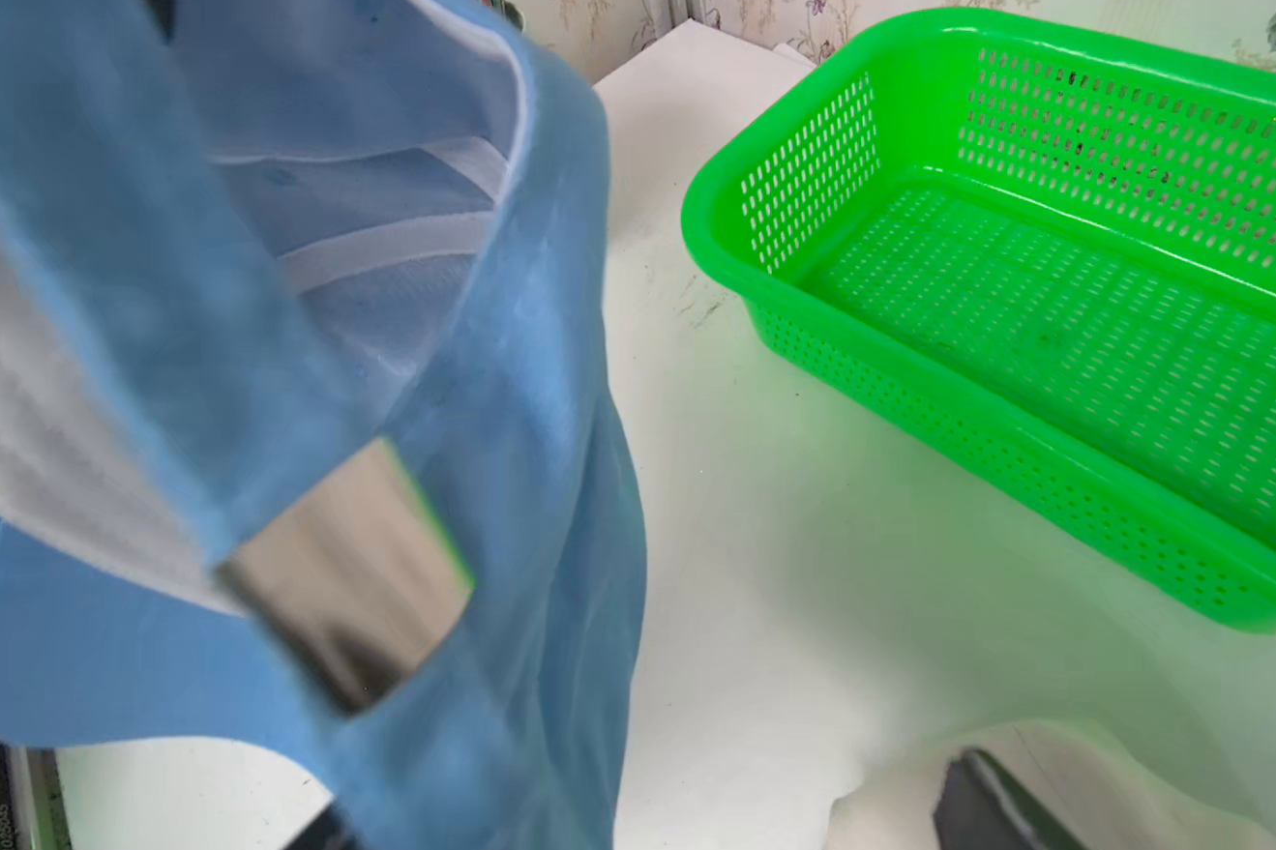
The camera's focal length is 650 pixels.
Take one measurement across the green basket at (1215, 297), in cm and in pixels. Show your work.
Real size: about 25.8 cm
Edges: (1105, 553), (1221, 62)
Size in the image = sqrt((1221 - 1105)^2 + (553 - 62)^2) = 505 px
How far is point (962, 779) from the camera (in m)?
0.085
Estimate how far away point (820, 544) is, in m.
0.346
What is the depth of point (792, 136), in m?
0.403
